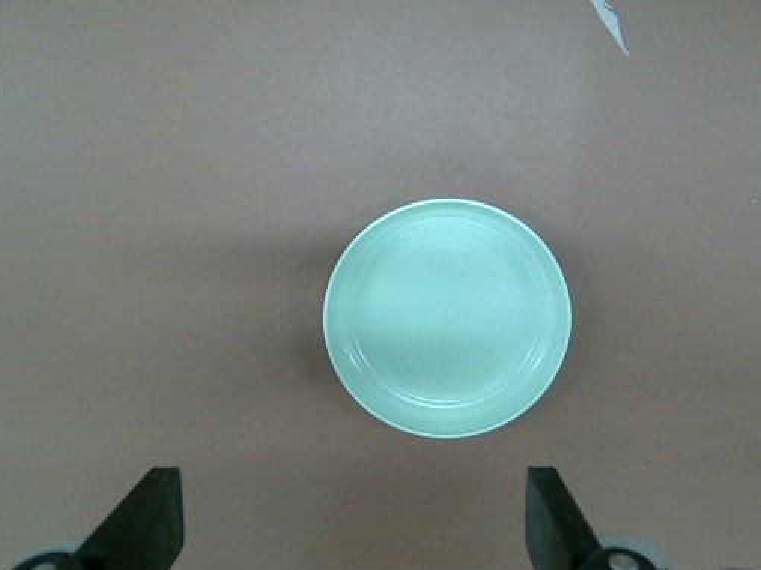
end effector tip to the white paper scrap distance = 42 cm
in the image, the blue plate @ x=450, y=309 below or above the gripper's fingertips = above
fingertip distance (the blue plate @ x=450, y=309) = 32 cm
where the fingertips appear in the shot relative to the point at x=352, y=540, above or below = above
